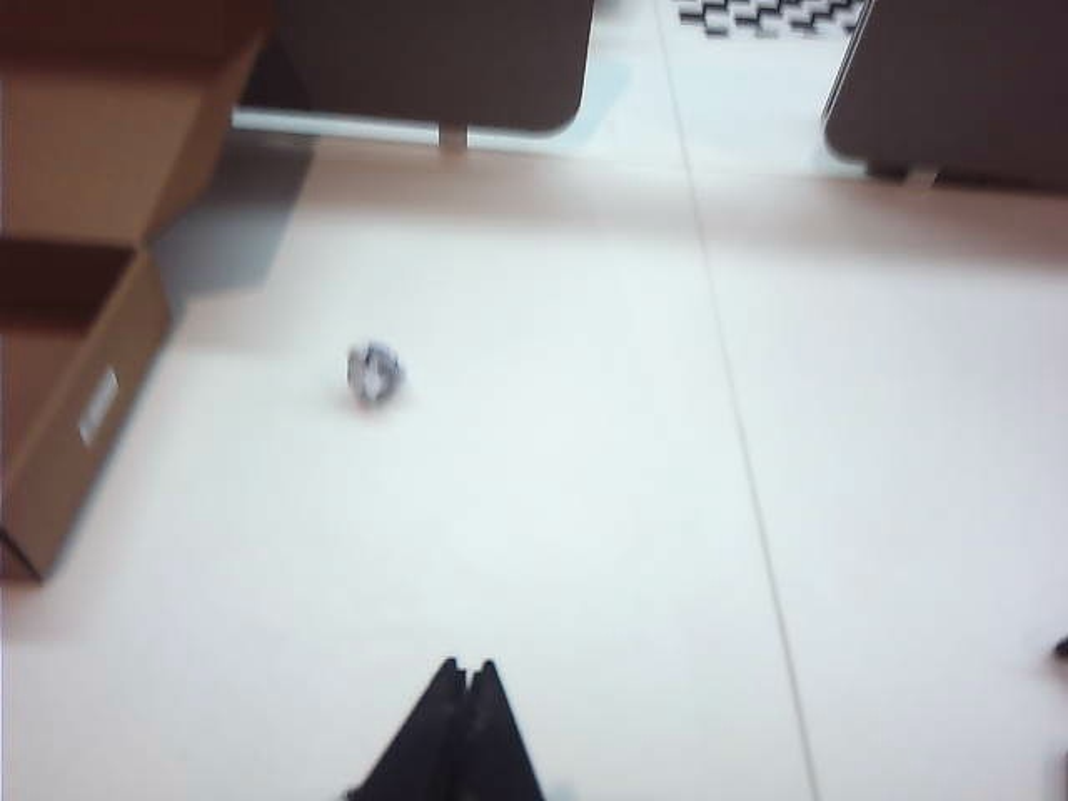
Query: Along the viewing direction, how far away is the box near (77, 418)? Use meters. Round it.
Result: 0.37m
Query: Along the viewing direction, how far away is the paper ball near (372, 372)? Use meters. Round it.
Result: 0.44m
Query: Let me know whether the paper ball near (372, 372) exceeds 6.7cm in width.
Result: No
